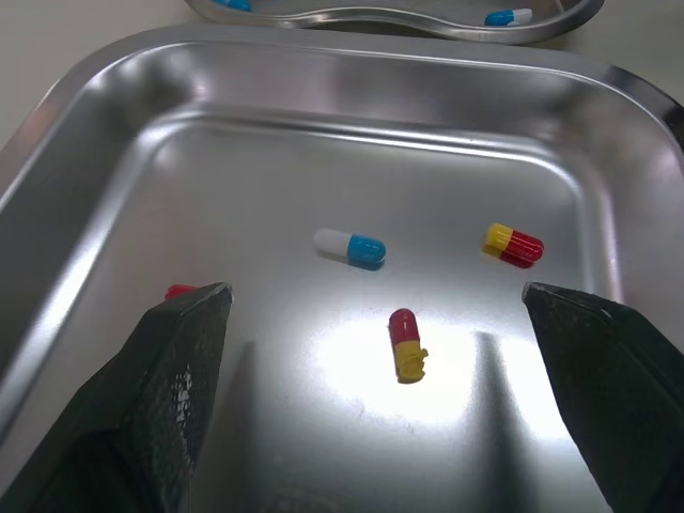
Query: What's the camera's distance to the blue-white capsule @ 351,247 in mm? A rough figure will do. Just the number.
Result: 131
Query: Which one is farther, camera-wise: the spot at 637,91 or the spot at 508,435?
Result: spot at 637,91
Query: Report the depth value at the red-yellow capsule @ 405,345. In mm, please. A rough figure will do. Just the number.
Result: 115
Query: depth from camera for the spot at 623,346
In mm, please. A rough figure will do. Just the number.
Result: 66
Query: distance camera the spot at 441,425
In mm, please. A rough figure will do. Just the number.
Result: 110
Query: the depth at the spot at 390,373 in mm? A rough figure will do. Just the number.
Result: 117
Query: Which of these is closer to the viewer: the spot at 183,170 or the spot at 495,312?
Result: spot at 495,312
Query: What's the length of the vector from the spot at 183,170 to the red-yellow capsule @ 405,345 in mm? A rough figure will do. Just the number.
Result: 107
